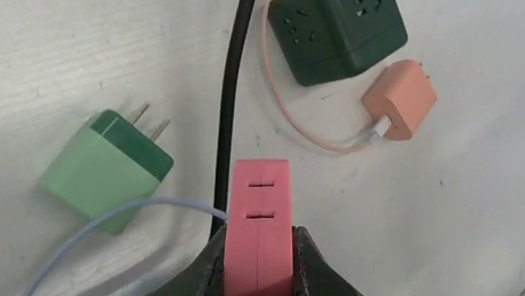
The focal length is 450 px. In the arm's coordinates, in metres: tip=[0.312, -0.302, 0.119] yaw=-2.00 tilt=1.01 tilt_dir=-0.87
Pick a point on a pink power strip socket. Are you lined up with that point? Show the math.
Pink power strip socket: pixel (257, 258)
Going straight down, the gripper lands at: (159, 209)
Error right in the picture ≈ -0.025 m (measured in the arm's xy plane; from this camera angle, the point appears right of the landing spot)
Error up in the picture ≈ 0.000 m
Picture right, in the arm's axes = (cos(yaw), sin(yaw)) = (cos(-2.00), sin(-2.00)) = (-0.416, -0.909)
Picture up, in the arm's axes = (-sin(yaw), cos(yaw)) = (0.909, -0.416)
Move = error right · picture right + error up · picture up = -0.025 · (-0.416, -0.909) + 0.000 · (0.909, -0.416) = (0.010, 0.023) m
Target = tip + move = (0.312, -0.302) + (0.010, 0.023) = (0.322, -0.279) m
Length of the move = √(0.010² + 0.023²) = 0.025 m
Lined up (within 0.02 m)? 0.025 ≥ 0.02, so no
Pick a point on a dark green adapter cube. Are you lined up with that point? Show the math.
Dark green adapter cube: pixel (336, 23)
Going straight down, the gripper lands at: (159, 209)
Error right in the picture ≈ 0.078 m
Error up in the picture ≈ 0.101 m
Picture right, in the arm's axes = (cos(yaw), sin(yaw)) = (cos(-2.00), sin(-2.00)) = (-0.416, -0.909)
Picture up, in the arm's axes = (-sin(yaw), cos(yaw)) = (0.909, -0.416)
Move = error right · picture right + error up · picture up = 0.078 · (-0.416, -0.909) + 0.101 · (0.909, -0.416) = (0.059, -0.113) m
Target = tip + move = (0.312, -0.302) + (0.059, -0.113) = (0.371, -0.415) m
Length of the move = √(0.059² + (-0.113)²) = 0.127 m
Lined up (within 0.02 m)? 0.127 ≥ 0.02, so no
